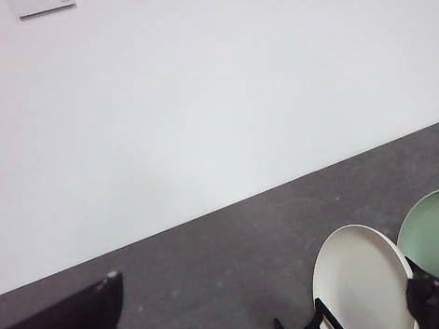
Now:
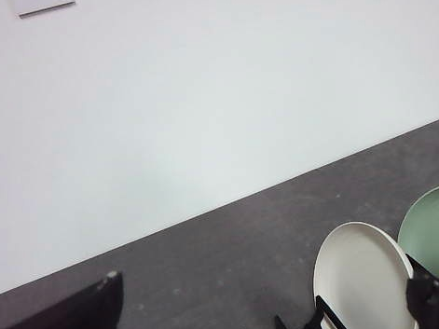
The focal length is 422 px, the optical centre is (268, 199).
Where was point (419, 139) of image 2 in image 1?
[419, 141]
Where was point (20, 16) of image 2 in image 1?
[20, 18]
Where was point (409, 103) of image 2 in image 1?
[409, 106]
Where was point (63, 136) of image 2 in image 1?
[64, 138]
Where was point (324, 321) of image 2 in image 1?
[324, 323]
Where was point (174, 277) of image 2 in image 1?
[174, 279]
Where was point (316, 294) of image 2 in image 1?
[315, 296]
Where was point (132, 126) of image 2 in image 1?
[132, 128]
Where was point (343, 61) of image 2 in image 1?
[343, 63]
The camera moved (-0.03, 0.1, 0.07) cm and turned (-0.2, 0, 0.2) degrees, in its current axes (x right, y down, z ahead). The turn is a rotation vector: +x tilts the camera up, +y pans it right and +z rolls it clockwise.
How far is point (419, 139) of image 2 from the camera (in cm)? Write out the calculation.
Same point in image 1: (419, 141)
Lens distortion: small
With the camera's turn undone = (419, 141) rotated by (0.2, 0, -0.2) degrees = (419, 139)
Disparity in x = 419 - 419 = 0 px, too small to triangulate
Depth by eye: about 106.2 cm
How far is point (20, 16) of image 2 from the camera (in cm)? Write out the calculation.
Same point in image 1: (20, 18)
Lens distortion: small
With the camera's turn undone = (20, 18) rotated by (0.2, 0, -0.2) degrees = (19, 17)
Disparity in x = 19 - 20 = -1 px, too small to triangulate
Depth by eye: about 62.4 cm
